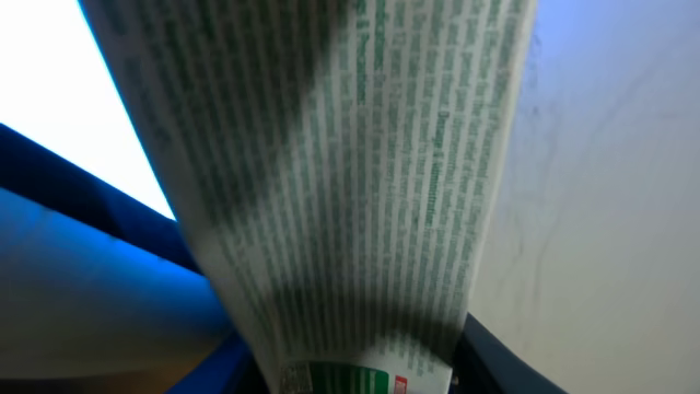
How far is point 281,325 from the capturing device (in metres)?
0.078

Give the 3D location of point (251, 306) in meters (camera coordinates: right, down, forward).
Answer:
(-0.020, 0.023, 0.073)

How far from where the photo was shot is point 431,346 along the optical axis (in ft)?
0.255

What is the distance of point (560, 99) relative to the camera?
146mm

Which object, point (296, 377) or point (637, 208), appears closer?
point (296, 377)

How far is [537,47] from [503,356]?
0.382ft

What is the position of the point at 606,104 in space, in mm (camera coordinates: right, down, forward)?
(107, -38, 145)

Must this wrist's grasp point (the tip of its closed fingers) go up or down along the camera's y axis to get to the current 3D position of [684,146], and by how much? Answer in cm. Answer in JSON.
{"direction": "up", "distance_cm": 5.7}

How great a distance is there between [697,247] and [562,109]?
146 mm

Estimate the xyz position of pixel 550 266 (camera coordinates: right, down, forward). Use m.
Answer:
(0.141, 0.049, 0.244)

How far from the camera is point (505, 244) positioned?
0.232 m

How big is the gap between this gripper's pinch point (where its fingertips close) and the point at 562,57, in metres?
0.125

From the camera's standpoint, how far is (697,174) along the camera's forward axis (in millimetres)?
166

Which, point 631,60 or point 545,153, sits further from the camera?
point 545,153

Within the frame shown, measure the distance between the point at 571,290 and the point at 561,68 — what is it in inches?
7.74

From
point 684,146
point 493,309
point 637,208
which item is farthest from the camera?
point 493,309

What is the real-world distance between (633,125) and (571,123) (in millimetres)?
25

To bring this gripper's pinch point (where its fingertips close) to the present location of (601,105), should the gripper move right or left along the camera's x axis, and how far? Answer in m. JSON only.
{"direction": "right", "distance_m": 0.106}

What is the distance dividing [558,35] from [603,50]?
0.060 ft

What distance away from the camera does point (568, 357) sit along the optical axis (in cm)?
37.0

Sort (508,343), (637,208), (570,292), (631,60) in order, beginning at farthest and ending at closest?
(508,343)
(570,292)
(637,208)
(631,60)

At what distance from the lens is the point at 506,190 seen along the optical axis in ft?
0.632

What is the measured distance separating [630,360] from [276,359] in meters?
0.430

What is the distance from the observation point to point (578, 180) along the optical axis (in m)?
0.179

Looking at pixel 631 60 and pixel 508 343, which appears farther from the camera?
pixel 508 343

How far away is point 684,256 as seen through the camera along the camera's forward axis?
0.710 feet

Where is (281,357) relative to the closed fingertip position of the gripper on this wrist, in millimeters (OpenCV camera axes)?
(-15, 3, -13)
